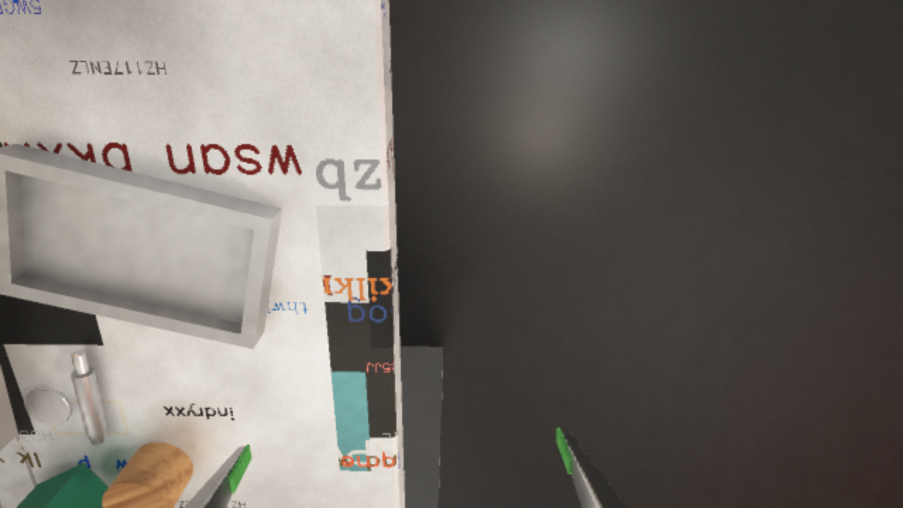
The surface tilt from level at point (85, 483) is 90°.
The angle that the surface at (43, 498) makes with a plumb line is 0°.
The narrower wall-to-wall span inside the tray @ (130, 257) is 4.8 cm.
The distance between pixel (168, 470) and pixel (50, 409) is 6.4 cm.
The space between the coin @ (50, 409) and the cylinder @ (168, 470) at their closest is 3.4 cm.
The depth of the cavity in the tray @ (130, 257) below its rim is 0.8 cm.
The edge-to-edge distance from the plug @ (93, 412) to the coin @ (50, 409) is 0.8 cm.
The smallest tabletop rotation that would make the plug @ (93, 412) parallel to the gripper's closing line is 84°.
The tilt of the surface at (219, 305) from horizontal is 0°.
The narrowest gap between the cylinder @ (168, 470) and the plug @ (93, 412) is 1.5 cm.
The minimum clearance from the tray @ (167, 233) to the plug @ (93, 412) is 2.8 cm.
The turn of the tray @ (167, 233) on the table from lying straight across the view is 15°.
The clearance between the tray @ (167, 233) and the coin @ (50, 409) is 5.6 cm.
